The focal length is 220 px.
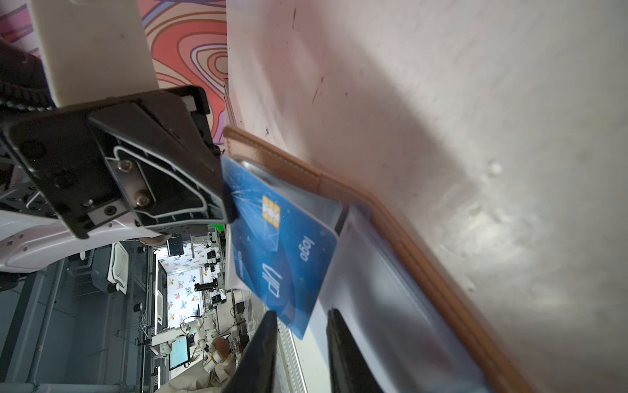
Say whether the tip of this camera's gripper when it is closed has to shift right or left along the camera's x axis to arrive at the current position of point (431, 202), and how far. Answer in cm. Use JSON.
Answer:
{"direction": "right", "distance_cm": 4.2}

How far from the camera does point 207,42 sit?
46.7cm

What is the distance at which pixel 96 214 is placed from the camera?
129 millimetres

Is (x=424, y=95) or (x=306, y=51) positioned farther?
(x=306, y=51)

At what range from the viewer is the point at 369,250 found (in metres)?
0.086

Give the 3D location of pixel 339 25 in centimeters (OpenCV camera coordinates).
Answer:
(1.7, -7.0, 9.6)

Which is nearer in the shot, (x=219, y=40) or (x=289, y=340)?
(x=289, y=340)

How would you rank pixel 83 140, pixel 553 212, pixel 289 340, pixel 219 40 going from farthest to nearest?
pixel 219 40 > pixel 289 340 > pixel 83 140 > pixel 553 212

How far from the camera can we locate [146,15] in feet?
1.348

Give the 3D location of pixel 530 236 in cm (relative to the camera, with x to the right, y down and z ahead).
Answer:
(5.1, 0.8, 4.8)

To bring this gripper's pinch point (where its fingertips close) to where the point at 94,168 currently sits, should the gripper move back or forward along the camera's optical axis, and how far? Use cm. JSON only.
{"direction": "forward", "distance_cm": 2.8}

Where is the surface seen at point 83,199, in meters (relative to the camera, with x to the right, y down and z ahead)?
(-0.123, 0.002, 0.124)

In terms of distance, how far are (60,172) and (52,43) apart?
0.189ft

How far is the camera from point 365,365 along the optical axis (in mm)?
63

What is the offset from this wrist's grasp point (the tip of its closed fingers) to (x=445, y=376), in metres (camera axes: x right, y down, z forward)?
(0.043, -0.001, -0.030)

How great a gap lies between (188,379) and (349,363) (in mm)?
1082

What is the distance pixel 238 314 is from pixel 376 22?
31.60 inches

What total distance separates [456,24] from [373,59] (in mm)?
29

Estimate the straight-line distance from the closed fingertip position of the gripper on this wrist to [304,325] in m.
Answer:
0.015

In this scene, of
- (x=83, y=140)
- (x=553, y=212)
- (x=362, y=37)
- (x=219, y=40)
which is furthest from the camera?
(x=219, y=40)

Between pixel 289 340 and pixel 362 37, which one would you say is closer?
pixel 362 37

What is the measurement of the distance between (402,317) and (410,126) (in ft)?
0.199

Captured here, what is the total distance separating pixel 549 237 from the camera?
0.045m

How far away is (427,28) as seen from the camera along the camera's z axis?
0.061 m

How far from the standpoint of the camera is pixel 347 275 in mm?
102

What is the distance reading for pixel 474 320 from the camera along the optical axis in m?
0.062
